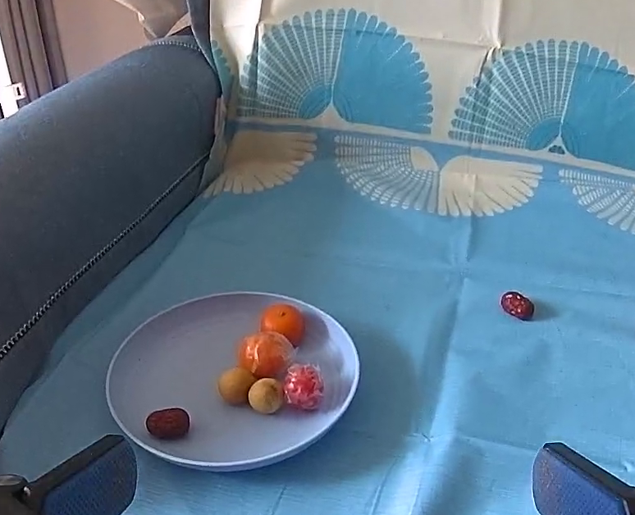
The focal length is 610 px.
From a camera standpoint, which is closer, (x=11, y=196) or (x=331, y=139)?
(x=11, y=196)

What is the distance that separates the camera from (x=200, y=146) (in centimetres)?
79.5

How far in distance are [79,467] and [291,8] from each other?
0.780m

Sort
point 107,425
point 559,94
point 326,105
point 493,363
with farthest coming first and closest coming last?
point 326,105 → point 559,94 → point 493,363 → point 107,425

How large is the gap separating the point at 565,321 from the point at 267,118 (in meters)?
0.497

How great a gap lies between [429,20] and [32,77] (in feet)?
2.571

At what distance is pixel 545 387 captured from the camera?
46.7cm

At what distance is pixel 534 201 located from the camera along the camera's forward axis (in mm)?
719

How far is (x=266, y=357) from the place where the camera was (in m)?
0.471

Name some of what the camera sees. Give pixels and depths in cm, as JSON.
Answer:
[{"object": "dark date", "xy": [518, 305], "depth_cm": 54.3}, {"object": "plate", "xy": [144, 362], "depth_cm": 49.6}, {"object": "blue patterned cloth", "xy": [423, 407], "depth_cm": 46.1}]

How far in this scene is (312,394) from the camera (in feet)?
1.473

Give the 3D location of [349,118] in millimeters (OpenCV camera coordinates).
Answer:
(43, -190, 823)

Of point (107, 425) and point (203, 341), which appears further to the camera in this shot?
point (203, 341)

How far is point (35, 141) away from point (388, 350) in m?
0.402

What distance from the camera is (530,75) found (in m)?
0.741

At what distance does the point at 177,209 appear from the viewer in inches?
29.81

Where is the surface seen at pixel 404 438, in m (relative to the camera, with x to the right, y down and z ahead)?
(0.063, 0.132, 0.434)

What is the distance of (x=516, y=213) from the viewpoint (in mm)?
700
